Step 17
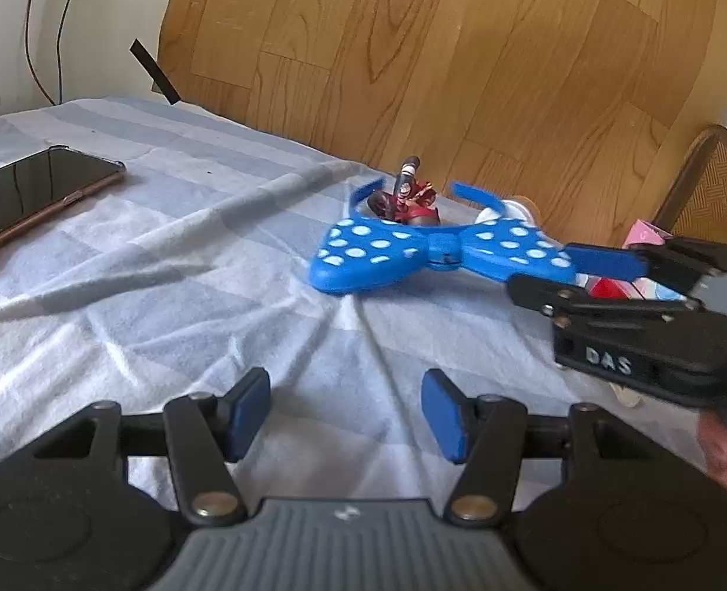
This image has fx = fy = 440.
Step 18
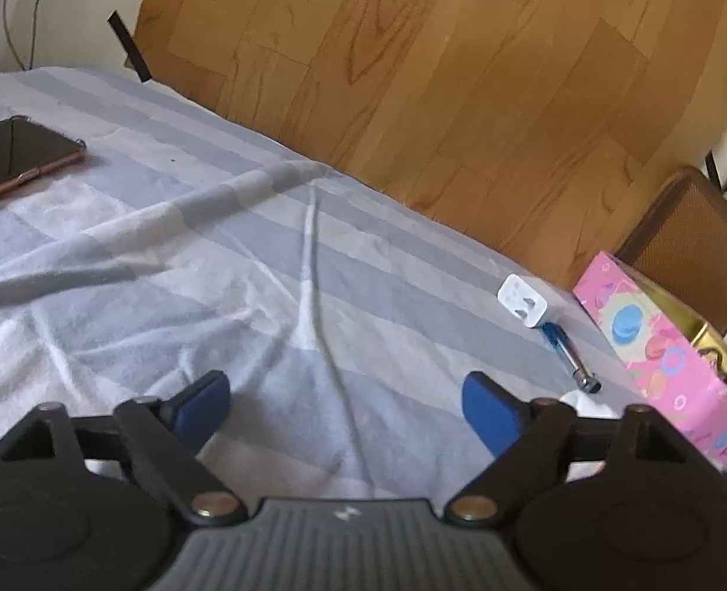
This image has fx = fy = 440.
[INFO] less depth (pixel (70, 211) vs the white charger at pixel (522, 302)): pixel (70, 211)
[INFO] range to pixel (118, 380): 0.135 metres
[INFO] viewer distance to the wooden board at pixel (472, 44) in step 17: 0.420 metres
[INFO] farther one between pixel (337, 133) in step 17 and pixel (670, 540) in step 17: pixel (337, 133) in step 17
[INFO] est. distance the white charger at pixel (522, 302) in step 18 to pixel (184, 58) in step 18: 0.456 metres
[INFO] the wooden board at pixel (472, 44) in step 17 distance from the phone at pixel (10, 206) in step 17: 0.462 metres
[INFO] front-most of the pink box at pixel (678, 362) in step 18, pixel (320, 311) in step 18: pixel (320, 311) in step 18
